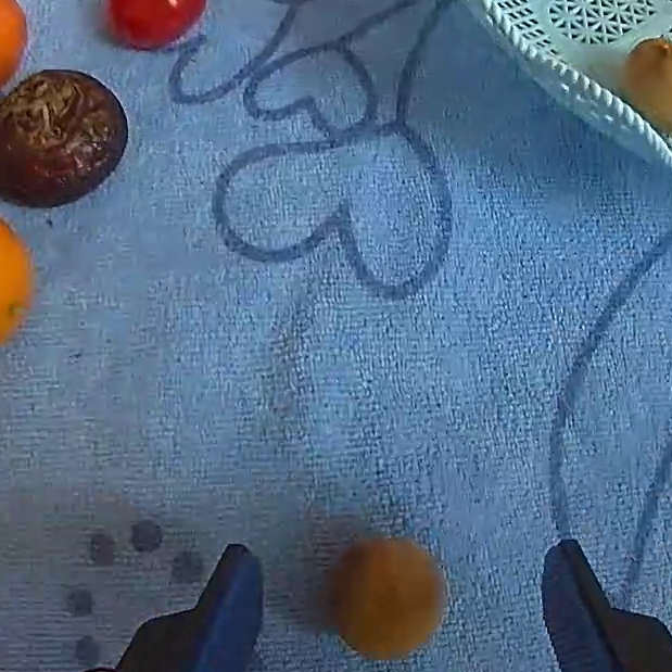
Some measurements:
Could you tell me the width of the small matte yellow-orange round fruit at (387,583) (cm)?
About 2.4 centimeters.
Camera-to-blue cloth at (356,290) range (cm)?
About 16.0 centimeters.
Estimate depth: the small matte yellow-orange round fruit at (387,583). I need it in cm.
About 13.4 centimeters.
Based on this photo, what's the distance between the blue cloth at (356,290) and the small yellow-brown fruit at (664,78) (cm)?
About 10.6 centimeters.
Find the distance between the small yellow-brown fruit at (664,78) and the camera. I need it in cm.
About 16.4 centimeters.
